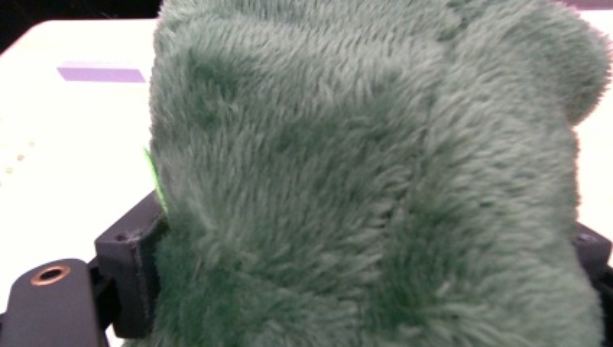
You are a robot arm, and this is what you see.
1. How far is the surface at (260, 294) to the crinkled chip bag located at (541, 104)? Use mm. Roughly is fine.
I can't answer that: there isn't a crinkled chip bag in the photo.
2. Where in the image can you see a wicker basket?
I don't see the wicker basket anywhere in the frame.
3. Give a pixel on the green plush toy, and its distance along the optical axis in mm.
(375, 145), 61 mm
